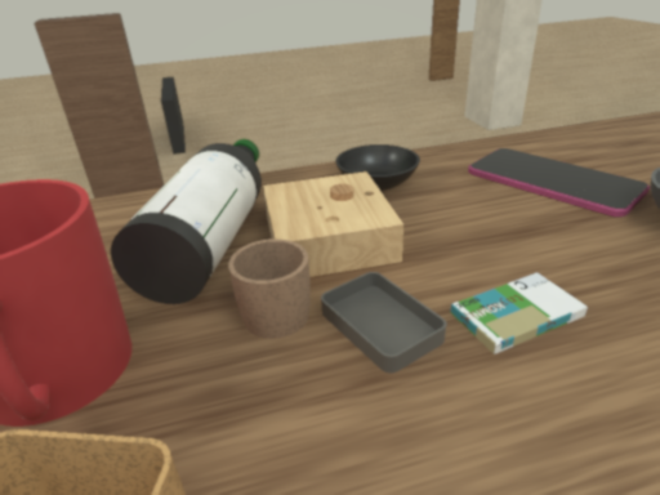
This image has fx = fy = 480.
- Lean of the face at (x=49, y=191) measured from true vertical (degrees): 1
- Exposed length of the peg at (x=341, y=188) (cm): 0.7
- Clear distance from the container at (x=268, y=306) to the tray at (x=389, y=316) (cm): 0.7
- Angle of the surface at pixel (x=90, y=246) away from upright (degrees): 2
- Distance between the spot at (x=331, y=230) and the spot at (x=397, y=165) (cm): 18.9
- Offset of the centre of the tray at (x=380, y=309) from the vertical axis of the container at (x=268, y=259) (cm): 7.2
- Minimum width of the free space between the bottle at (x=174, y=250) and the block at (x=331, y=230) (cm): 0.6
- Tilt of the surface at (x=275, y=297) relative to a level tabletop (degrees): 89
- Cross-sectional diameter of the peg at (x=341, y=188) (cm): 2.0
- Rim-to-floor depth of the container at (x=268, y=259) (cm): 4.5
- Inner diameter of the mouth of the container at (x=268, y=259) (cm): 4.5
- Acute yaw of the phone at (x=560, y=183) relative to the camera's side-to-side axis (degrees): 46
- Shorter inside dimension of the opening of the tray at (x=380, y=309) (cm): 4.7
